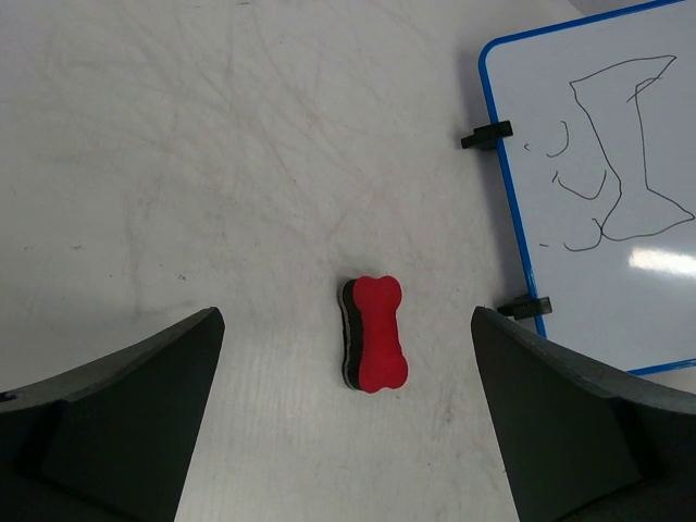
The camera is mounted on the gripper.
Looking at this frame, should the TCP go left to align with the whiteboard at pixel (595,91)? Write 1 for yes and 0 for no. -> 0
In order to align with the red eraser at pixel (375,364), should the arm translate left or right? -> right
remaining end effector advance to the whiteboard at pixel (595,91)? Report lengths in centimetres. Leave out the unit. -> 25.2
